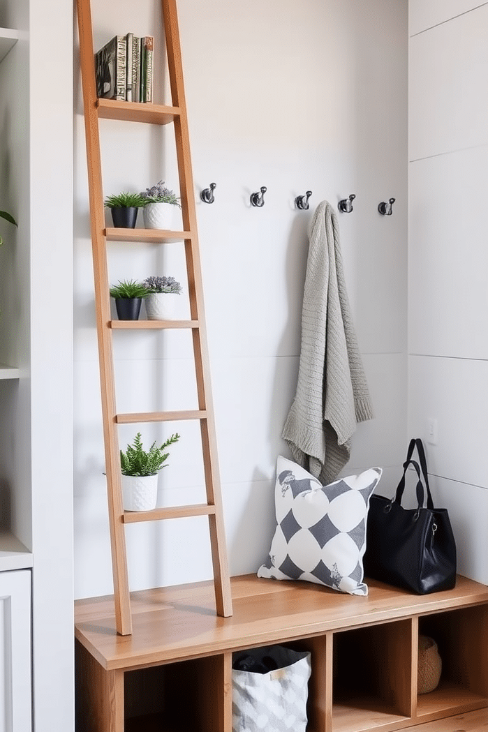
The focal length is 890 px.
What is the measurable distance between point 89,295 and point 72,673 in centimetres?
110

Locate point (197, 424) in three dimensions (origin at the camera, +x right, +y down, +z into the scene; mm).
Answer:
(-152, 191, 2898)

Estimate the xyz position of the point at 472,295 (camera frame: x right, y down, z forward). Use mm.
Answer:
(766, -236, 3031)

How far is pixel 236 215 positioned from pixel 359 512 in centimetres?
105

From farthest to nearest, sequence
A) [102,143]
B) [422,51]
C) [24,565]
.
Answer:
[422,51] > [102,143] > [24,565]

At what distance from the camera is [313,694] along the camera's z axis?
2713mm

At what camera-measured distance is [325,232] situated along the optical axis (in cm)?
304

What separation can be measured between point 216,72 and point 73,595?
5.56ft

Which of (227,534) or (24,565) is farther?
(227,534)

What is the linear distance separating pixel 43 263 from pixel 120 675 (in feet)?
3.54

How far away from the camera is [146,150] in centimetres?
280

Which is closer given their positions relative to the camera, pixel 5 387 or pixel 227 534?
pixel 5 387

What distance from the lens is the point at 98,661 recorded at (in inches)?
91.4

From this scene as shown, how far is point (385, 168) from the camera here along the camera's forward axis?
3273 mm

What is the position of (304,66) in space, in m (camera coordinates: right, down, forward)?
(0.21, -1.02, 3.09)

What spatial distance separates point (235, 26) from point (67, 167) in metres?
1.03

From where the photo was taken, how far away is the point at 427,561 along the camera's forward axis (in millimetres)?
2859

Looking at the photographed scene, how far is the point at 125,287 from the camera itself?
2.62 metres

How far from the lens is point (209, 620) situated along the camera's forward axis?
8.39 ft

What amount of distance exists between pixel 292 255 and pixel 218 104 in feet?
1.82

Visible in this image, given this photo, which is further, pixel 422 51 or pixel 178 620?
pixel 422 51

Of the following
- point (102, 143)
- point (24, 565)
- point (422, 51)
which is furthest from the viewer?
point (422, 51)

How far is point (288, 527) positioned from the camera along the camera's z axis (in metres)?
2.91
